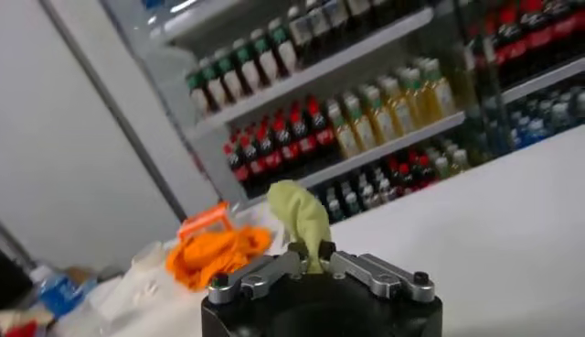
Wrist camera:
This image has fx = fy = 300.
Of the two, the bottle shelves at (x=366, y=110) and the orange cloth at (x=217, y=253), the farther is the bottle shelves.
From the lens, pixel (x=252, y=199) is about 121.5 centimeters away.
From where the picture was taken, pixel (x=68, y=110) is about 175.8 centimeters away.
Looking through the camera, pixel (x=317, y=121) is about 110.4 centimeters away.
